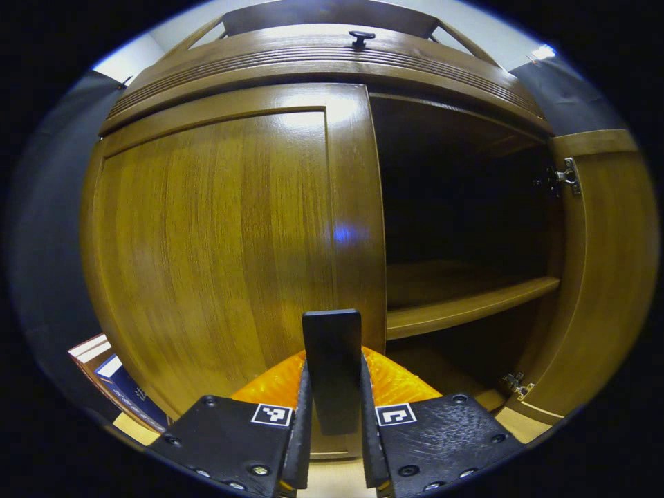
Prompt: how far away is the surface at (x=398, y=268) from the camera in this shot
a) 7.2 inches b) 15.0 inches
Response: b

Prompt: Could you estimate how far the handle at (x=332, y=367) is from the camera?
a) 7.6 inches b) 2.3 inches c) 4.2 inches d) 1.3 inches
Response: c

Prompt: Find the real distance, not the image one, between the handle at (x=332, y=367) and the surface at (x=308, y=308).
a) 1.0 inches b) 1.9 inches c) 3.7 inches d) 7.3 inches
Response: b

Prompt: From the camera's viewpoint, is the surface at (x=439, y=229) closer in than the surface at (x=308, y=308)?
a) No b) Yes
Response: a

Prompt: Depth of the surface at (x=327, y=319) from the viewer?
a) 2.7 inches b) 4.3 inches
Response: b

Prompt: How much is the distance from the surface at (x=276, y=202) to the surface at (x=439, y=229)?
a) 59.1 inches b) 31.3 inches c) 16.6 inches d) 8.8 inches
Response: c

